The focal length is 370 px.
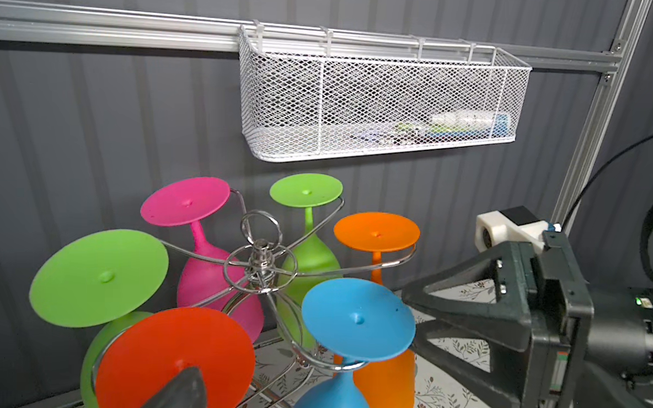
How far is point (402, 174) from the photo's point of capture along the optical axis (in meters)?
0.655

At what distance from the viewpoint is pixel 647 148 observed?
0.675m

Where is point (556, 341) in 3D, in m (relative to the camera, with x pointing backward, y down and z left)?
(-0.178, 0.066, -0.118)

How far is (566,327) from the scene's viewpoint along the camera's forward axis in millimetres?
176

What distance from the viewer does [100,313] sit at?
0.873ft

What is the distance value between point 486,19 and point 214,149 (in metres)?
0.462

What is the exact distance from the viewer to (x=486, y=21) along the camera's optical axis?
55.9cm

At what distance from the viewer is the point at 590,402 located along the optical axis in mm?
80

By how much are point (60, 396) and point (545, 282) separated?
0.658 m

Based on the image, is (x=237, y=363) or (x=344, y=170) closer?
(x=237, y=363)

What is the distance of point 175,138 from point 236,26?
0.508ft

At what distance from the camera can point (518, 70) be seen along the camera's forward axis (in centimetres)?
46.8

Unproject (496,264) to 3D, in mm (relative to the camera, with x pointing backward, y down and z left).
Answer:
(-225, 36, -109)

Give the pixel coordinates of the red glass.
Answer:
(175, 359)

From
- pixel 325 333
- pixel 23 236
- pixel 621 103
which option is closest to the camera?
pixel 325 333

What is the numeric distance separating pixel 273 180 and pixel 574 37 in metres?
0.627

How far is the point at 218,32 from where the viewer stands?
431 mm

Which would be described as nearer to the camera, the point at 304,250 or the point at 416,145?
the point at 304,250
